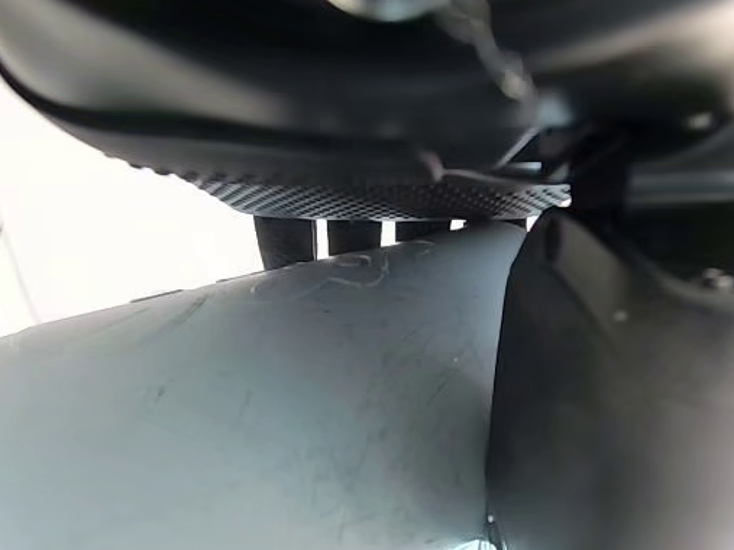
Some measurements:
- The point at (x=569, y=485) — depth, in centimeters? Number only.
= 5.7
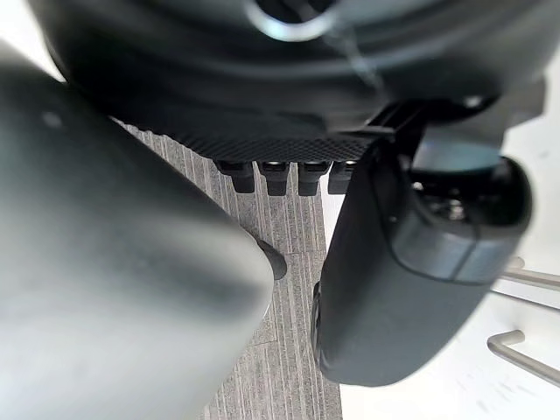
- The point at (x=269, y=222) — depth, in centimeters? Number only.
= 65.5
